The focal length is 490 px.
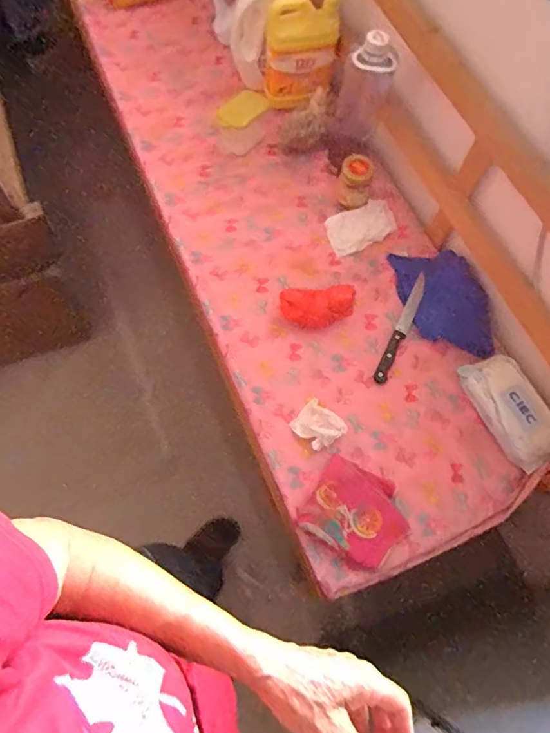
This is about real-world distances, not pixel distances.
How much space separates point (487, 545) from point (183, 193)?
36.39 inches

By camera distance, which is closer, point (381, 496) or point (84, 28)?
point (381, 496)

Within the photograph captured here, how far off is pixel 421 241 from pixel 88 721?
95.5 cm

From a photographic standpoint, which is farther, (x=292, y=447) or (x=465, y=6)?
(x=465, y=6)

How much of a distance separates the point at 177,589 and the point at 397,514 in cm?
48.6

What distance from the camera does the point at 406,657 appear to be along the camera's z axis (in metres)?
0.916

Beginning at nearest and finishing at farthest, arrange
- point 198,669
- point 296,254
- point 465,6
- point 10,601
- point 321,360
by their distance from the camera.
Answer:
point 10,601
point 198,669
point 321,360
point 296,254
point 465,6

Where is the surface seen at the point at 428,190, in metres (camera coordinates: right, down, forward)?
(0.309, -0.354, 0.984)

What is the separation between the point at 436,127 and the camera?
884 mm

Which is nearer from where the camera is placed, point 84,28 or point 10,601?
point 10,601

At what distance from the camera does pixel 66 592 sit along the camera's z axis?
0.345m

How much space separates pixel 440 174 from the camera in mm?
949

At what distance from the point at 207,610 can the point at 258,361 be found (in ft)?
1.807

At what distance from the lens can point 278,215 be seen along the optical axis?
1.020 metres

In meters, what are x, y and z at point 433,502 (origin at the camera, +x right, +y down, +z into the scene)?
(0.259, 0.222, 0.798)

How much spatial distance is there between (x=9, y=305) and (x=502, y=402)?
100.5 cm

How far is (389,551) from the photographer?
2.478 ft

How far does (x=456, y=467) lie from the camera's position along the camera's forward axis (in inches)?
32.45

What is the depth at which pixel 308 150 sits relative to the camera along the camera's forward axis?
1048 millimetres

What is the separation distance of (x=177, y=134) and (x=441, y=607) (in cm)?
113.5

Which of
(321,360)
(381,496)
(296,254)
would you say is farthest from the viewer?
(296,254)

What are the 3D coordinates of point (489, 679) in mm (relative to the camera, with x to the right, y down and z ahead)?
(360, 524, 819)

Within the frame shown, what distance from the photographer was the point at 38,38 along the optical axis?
152.8 cm
